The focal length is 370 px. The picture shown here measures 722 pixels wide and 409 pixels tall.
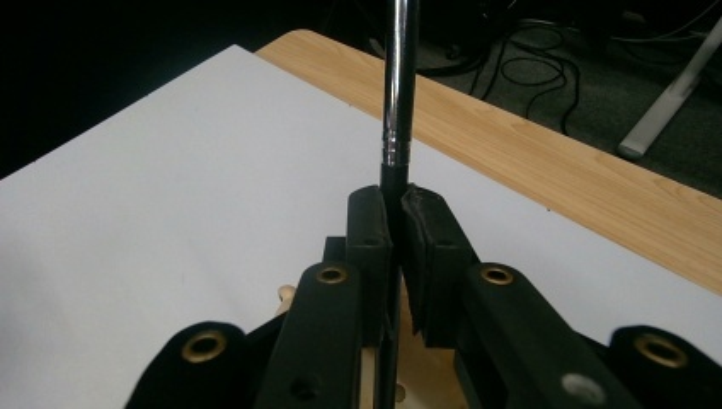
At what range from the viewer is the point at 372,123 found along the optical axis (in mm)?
340

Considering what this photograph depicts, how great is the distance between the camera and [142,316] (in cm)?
24.9

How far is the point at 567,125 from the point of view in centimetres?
126.5

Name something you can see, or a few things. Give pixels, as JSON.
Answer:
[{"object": "thin pen", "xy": [397, 94]}]

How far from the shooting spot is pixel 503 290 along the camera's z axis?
68 mm

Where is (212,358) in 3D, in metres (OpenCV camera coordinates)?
(-0.024, 0.024, 0.059)

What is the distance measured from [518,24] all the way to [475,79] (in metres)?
0.429

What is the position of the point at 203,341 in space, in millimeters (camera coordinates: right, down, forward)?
(-27, 23, 63)

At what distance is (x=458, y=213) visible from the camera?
268 millimetres

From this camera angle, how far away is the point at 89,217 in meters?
0.310

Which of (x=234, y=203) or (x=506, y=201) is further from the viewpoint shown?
(x=234, y=203)

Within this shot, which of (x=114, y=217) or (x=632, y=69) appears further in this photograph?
(x=632, y=69)

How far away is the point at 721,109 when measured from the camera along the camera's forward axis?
1220 mm

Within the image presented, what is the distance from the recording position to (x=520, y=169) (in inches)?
12.27

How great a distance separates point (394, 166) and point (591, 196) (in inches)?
9.84

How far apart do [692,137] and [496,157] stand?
127.4 cm

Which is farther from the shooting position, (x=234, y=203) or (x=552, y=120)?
(x=552, y=120)

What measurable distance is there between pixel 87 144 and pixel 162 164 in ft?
0.334
